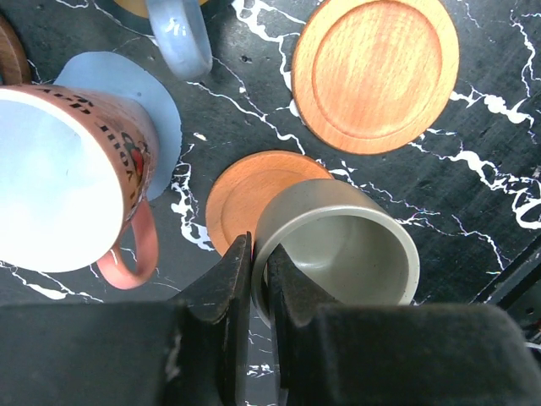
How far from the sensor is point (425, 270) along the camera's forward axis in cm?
23.7

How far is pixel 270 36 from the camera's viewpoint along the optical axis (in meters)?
0.177

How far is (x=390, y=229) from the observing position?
0.396ft

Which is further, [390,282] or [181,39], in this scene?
[390,282]

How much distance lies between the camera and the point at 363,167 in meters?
0.206

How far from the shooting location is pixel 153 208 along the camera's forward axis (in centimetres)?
21.7

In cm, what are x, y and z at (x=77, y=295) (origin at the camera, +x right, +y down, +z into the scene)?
(-14.0, 6.8, 24.6)

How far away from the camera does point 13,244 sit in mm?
130

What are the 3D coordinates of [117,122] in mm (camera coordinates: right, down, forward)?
(-57, -32, 129)

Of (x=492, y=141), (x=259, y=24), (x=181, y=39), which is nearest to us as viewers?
(x=181, y=39)

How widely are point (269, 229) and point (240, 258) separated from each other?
1.8 cm

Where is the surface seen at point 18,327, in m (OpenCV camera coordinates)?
(-0.024, 0.012, 0.032)

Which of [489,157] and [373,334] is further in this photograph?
[489,157]

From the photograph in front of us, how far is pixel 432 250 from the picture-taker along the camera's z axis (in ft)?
0.754

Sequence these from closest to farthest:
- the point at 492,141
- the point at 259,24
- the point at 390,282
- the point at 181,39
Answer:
1. the point at 181,39
2. the point at 390,282
3. the point at 259,24
4. the point at 492,141

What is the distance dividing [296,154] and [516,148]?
5.33 inches

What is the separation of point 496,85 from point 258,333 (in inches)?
9.04

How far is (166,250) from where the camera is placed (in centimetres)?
23.0

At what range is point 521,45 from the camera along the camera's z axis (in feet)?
0.583

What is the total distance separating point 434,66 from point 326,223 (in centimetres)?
10.3

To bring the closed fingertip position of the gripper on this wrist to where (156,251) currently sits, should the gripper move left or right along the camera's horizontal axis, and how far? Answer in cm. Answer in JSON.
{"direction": "left", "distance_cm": 5.5}

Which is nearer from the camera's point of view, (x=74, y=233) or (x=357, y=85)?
(x=74, y=233)

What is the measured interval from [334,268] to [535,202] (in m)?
0.154

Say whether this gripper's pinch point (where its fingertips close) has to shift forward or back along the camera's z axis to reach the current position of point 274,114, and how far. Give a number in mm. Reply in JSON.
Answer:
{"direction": "forward", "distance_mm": 44}

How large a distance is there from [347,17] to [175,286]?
20.3 centimetres

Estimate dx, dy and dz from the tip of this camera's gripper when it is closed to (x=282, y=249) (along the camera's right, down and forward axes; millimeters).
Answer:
(9, -2, -22)

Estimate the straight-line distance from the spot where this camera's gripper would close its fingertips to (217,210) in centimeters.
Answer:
6.9
